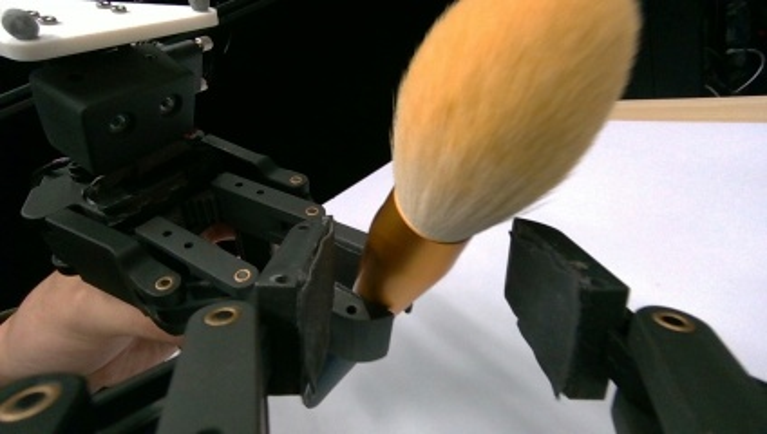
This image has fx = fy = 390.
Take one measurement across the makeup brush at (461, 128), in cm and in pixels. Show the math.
Real size ~ 3.5 cm
Endpoints: (398, 92), (558, 184)
Apparent size = sqrt((558 - 398)**2 + (184 - 92)**2) = 185 px
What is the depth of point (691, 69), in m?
1.16
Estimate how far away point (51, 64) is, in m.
0.12
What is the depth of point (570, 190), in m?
0.34
